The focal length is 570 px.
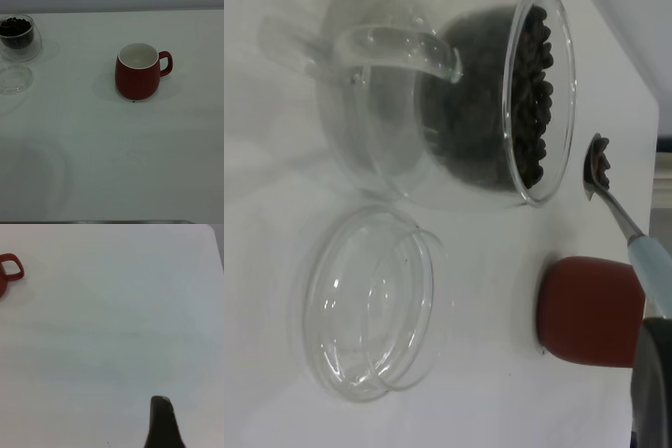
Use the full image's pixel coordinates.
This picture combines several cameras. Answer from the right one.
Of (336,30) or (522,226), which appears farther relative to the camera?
(522,226)

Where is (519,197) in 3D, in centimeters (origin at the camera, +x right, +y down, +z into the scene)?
(2.9, -1.1, 22.8)

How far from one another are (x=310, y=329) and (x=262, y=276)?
0.04 metres

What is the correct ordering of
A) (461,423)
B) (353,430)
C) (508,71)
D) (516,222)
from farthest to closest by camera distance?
(516,222), (461,423), (353,430), (508,71)

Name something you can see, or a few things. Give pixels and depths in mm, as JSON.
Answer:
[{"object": "spoon bowl", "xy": [597, 168], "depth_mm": 219}]

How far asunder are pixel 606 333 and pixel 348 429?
232 millimetres

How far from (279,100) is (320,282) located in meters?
0.08

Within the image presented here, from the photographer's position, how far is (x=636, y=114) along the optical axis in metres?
0.76

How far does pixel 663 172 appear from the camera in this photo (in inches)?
52.73

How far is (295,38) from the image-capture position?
22.9 cm

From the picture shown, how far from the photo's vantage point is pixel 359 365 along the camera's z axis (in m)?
0.28

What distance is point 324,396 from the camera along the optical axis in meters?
0.26

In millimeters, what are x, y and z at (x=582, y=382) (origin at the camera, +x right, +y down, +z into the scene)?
(150, 177, 627)

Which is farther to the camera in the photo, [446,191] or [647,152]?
[647,152]

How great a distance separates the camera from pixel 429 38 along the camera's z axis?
180mm

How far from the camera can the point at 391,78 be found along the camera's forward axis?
9.65 inches

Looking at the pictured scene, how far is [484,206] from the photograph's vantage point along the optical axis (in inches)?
15.05

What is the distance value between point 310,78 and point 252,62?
2.9 centimetres
